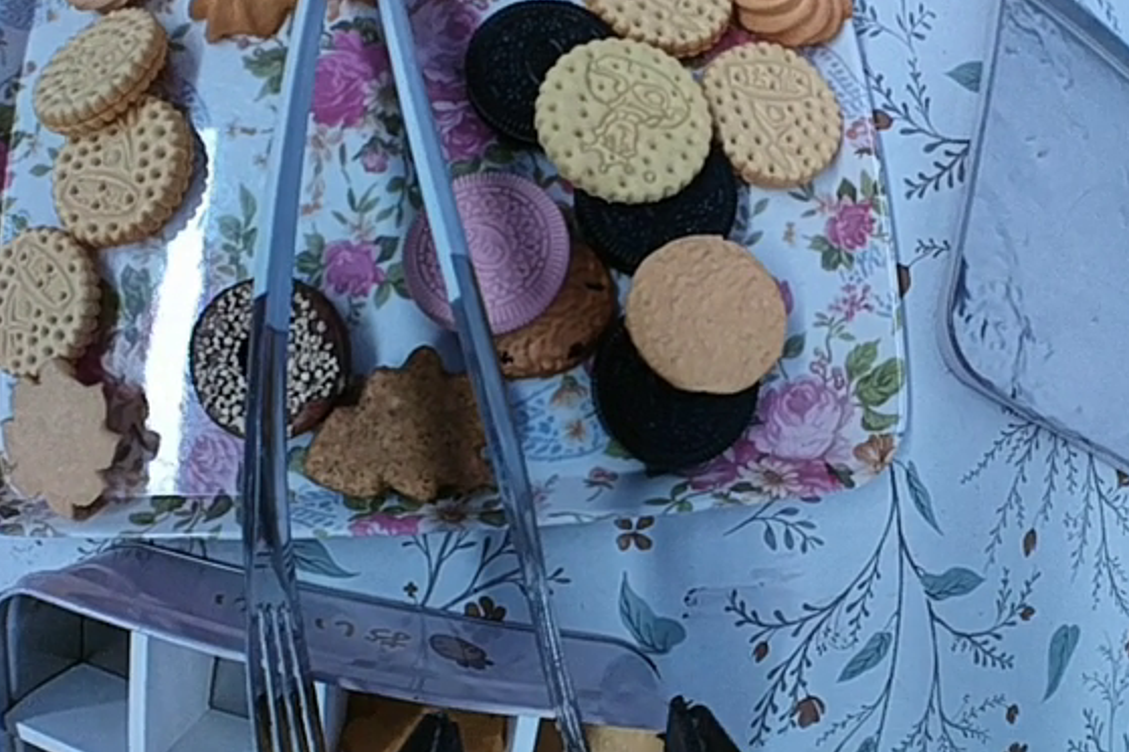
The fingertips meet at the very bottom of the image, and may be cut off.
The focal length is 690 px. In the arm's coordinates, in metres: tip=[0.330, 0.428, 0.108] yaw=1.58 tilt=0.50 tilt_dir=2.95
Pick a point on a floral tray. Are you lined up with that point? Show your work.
Floral tray: at (827, 229)
Where the gripper would land: (525, 588)
Error right in the image ≈ 0.095 m
Error up in the image ≈ 0.103 m
Image right, in the arm's axes = (cos(yaw), sin(yaw)) = (cos(1.58), sin(1.58)) = (-0.009, 1.000)
Image up, in the arm's axes = (-sin(yaw), cos(yaw)) = (-1.000, -0.009)
Move = error right × image right + error up × image up = 0.095 × (-0.009, 1.000) + 0.103 × (-1.000, -0.009) = (-0.104, 0.094) m
Target = tip + move = (0.330, 0.428) + (-0.104, 0.094) = (0.226, 0.522) m
Distance to move = √((-0.104)² + 0.094²) = 0.140 m
Lined up (within 0.02 m)? 0.140 ≥ 0.02, so no
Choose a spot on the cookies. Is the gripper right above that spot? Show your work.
Cookies: at (619, 118)
Where the gripper would land: (525, 588)
Error right in the image ≈ 0.024 m
Error up in the image ≈ 0.125 m
Image right, in the arm's axes = (cos(yaw), sin(yaw)) = (cos(1.58), sin(1.58)) = (-0.009, 1.000)
Image up, in the arm's axes = (-sin(yaw), cos(yaw)) = (-1.000, -0.009)
Move = error right × image right + error up × image up = 0.024 × (-0.009, 1.000) + 0.125 × (-1.000, -0.009) = (-0.125, 0.023) m
Target = tip + move = (0.330, 0.428) + (-0.125, 0.023) = (0.205, 0.451) m
Distance to move = √((-0.125)² + 0.023²) = 0.127 m
Lined up (within 0.02 m)? 0.127 ≥ 0.02, so no
